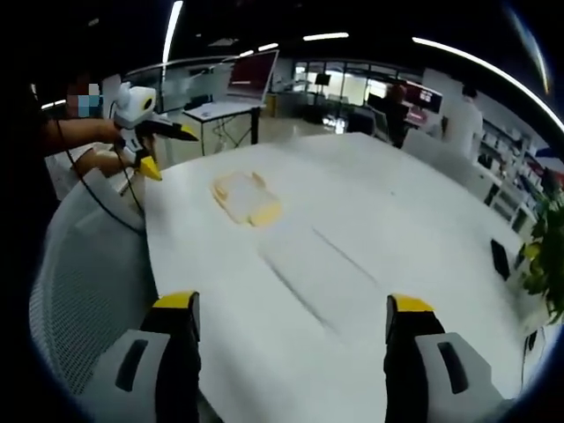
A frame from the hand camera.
- measured depth of the container at (244,199): 389 mm
- farther from viewpoint point (189,233) vs point (208,68): point (208,68)
- 3D dist point (363,267) to point (412,143): 981 mm
- the container at (244,199) to point (322,114) dist: 5200 mm
- dist point (189,233) to point (423,176): 834 mm
